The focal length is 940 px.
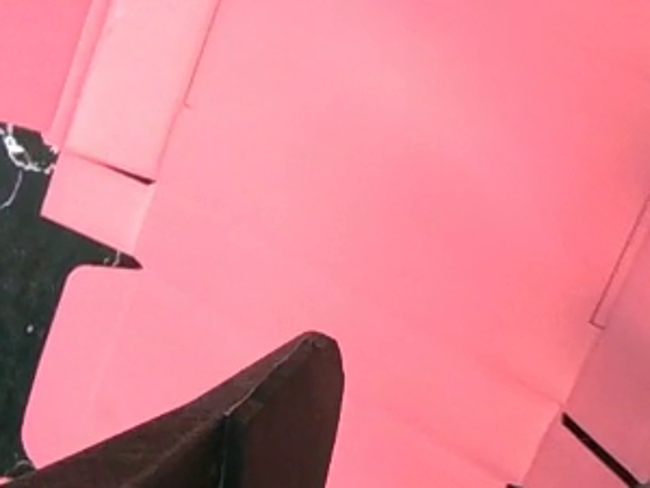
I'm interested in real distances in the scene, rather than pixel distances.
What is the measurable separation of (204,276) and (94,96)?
0.06 m

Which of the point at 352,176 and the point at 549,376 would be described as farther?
the point at 352,176

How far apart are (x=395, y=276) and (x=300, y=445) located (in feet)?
0.36

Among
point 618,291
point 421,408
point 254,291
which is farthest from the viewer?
point 254,291

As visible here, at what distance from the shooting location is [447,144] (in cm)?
22.6

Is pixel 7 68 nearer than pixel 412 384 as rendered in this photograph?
No

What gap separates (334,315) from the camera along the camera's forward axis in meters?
0.25

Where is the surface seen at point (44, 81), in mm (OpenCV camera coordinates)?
(-70, -42, 270)

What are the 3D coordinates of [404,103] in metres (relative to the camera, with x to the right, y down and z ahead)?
(0.020, -0.034, 0.230)

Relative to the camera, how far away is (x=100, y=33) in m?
0.26

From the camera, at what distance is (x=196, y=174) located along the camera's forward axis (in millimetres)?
262

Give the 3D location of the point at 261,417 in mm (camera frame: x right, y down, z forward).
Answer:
(-7, 20, 114)

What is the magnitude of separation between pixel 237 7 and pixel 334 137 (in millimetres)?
42

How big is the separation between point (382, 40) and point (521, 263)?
2.52 inches

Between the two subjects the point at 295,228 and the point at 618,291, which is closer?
the point at 618,291

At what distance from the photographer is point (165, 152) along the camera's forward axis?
26.5cm

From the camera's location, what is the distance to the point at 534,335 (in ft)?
0.72

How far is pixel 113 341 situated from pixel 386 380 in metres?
0.09

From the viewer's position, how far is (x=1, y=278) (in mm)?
305

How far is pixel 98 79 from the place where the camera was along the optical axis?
10.44 inches

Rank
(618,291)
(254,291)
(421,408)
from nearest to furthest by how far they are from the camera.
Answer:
(618,291), (421,408), (254,291)

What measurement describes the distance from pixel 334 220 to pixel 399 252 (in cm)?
1.9

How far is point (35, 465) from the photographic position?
30.3 cm
